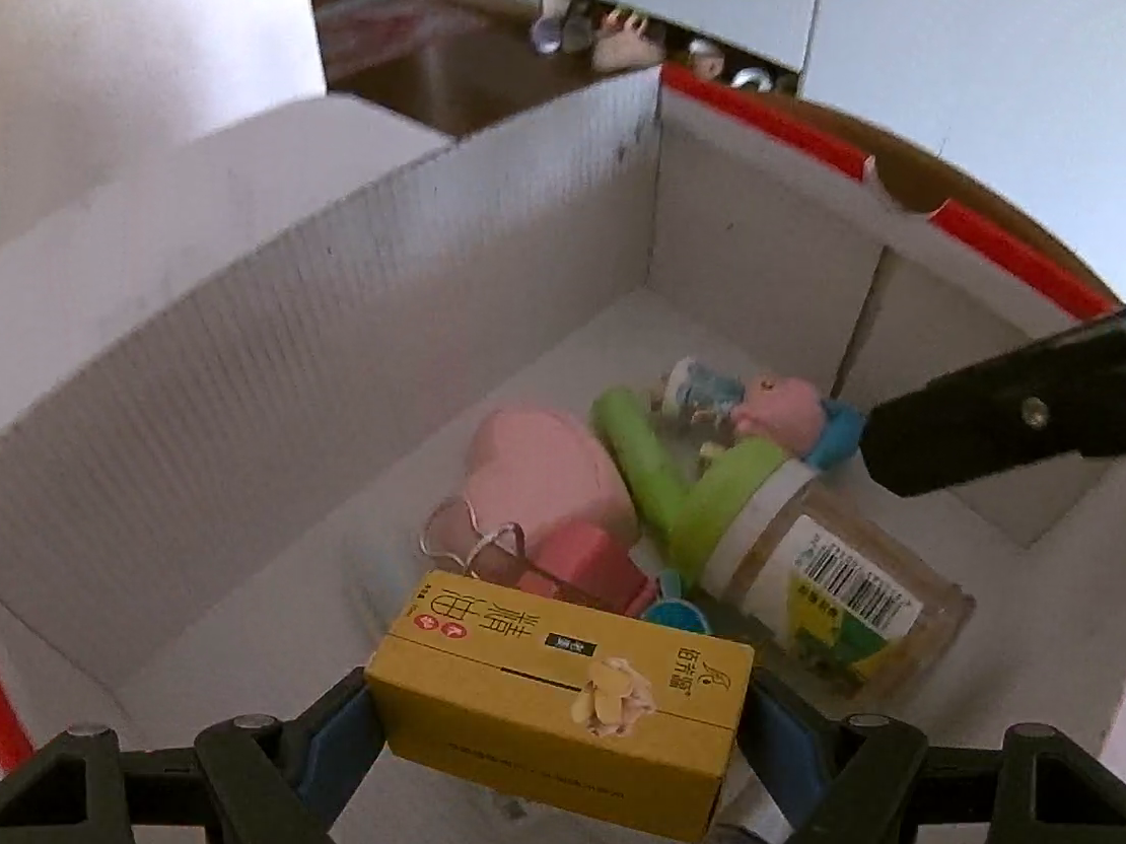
Seen from the camera, the yellow carton lies at a depth of 122 mm.
The yellow carton is approximately 37 mm in width.
Of the labelled jar and the white box, nearest the camera position is the labelled jar.
The estimated depth of the pink clip from the camera is 202 mm.
